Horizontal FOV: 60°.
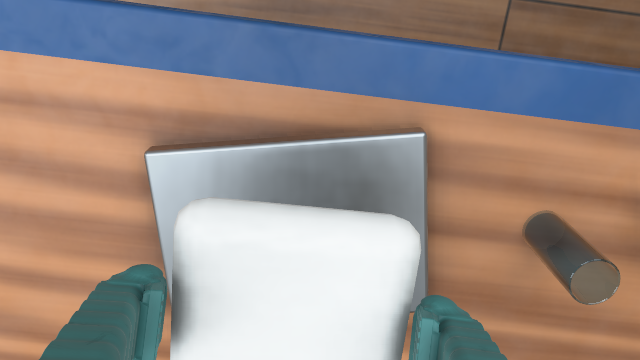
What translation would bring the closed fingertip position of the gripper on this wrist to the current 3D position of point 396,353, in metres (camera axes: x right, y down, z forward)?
(0.057, 0.015, 0.003)

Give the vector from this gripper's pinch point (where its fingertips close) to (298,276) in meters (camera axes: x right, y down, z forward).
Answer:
(0.006, -0.029, -0.017)

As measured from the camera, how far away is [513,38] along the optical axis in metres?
1.139

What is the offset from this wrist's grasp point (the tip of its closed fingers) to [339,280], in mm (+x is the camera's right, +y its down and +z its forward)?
(26, -27, -16)

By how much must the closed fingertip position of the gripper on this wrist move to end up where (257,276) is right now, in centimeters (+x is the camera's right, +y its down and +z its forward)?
(-1.5, -2.9, -1.7)

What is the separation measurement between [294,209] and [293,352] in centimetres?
7.6

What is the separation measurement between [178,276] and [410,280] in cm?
11.9

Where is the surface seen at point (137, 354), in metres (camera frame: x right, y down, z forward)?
(-0.083, 0.080, 0.251)

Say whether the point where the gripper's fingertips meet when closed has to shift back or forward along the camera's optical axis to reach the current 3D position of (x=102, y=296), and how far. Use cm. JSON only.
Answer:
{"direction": "back", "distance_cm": 5.4}

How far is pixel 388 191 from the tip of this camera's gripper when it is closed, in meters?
0.173

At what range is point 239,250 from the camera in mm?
271

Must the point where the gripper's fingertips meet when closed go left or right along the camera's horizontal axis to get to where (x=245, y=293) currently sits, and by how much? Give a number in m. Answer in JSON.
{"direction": "left", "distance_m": 0.021}

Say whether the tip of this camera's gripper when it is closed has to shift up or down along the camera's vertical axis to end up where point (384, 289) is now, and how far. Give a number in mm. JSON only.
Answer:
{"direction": "up", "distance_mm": 22}

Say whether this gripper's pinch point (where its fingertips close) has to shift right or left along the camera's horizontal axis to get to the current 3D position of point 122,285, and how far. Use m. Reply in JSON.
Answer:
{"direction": "left", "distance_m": 0.079}

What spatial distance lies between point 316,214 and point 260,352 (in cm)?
8.0

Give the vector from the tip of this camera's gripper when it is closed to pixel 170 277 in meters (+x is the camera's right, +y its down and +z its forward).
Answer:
(-0.108, 0.003, 0.164)

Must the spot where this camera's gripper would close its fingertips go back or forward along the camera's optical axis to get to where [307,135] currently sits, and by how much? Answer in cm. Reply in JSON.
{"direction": "forward", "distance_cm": 14.2}

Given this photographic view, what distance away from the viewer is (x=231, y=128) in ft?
1.435

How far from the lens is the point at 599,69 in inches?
16.79

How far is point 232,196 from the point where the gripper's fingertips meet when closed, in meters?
0.165
